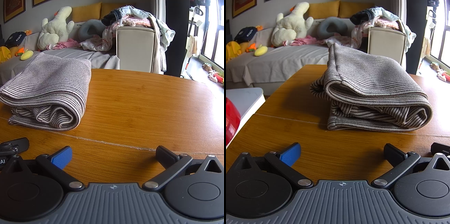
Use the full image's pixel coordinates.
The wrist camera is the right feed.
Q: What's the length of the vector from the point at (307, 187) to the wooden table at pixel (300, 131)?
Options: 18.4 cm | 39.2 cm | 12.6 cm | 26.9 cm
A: 12.6 cm
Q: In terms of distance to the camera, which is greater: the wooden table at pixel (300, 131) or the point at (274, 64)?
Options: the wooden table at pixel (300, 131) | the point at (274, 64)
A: the point at (274, 64)
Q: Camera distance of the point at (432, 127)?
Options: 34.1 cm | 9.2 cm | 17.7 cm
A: 17.7 cm
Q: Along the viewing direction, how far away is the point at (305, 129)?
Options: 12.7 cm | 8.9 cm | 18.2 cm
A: 18.2 cm
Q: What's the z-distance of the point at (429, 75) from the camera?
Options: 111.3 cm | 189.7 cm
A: 189.7 cm
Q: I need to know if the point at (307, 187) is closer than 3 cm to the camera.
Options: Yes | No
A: No
